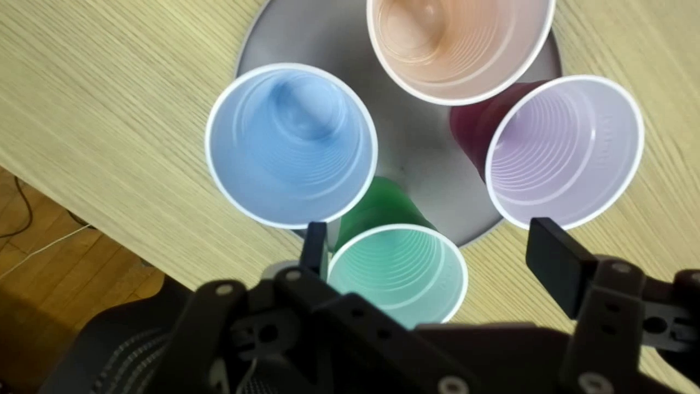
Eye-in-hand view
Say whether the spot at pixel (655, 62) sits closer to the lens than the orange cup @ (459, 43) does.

no

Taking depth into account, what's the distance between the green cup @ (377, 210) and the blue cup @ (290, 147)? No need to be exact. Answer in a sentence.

The straight-line distance between the green cup @ (377, 210) and the blue cup @ (290, 147) is 4 inches.

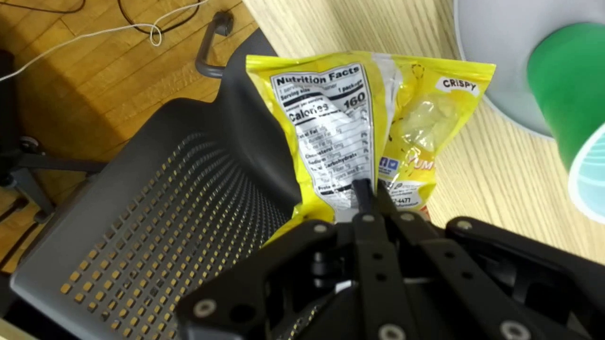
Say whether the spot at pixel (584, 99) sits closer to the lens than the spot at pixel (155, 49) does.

yes

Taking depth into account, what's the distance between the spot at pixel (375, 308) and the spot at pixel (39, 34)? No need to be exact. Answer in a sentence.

The straight-line distance between the spot at pixel (375, 308) and the spot at pixel (39, 34) is 62 inches.

